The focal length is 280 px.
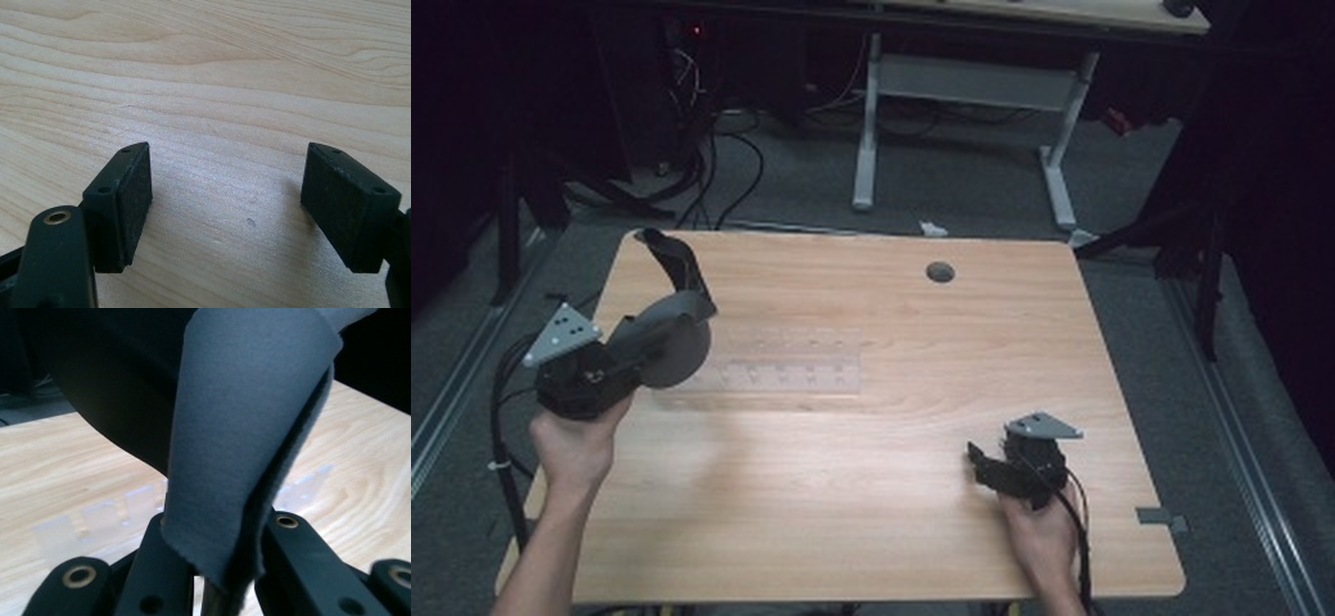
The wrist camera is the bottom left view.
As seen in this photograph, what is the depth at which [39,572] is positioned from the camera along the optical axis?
0.282 metres

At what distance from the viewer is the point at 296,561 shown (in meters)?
0.062

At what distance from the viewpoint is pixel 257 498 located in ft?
0.224

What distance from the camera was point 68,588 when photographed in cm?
5.4

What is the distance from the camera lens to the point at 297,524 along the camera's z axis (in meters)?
0.078

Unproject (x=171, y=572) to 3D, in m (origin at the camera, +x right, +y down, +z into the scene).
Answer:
(-0.007, 0.024, 0.059)

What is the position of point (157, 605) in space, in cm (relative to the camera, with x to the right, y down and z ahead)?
(-0.9, 2.7, 5.2)

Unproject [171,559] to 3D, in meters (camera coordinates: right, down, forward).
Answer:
(-0.008, 0.022, 0.063)

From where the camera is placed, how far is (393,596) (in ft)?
0.184

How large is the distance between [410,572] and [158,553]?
54mm

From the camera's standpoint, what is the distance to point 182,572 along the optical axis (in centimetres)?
6.0

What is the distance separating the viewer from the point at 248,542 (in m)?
0.069

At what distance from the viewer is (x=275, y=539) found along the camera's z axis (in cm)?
7.1
